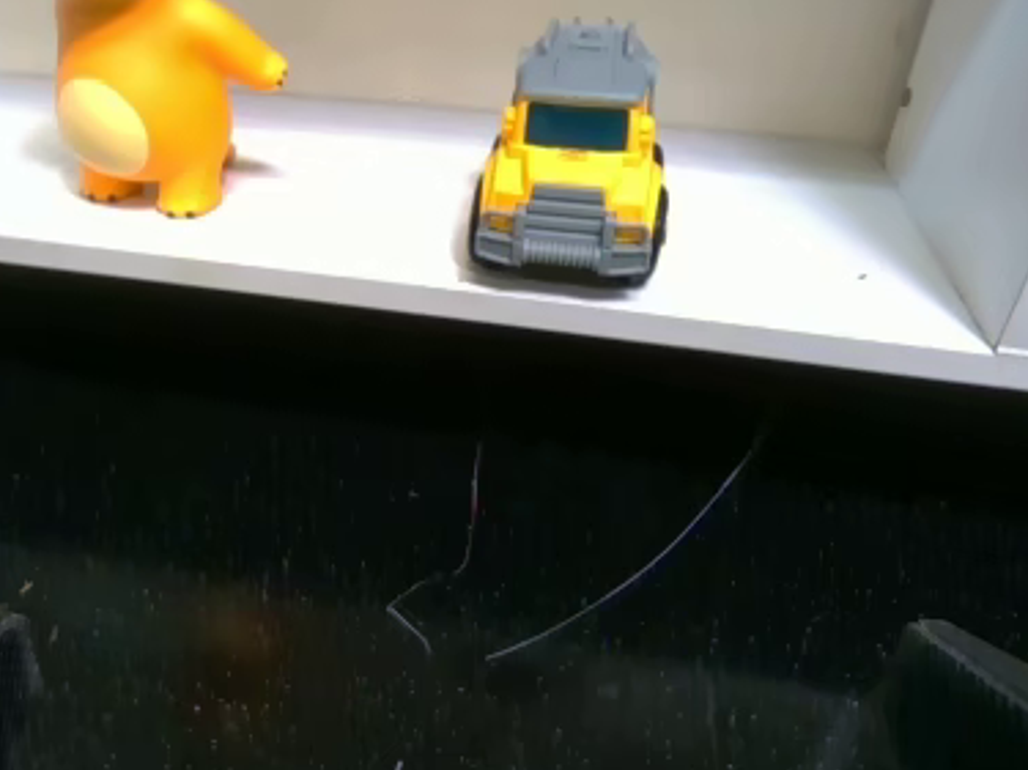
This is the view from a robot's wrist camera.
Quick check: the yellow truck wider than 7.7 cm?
No
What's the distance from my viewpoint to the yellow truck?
Around 26.9 cm.
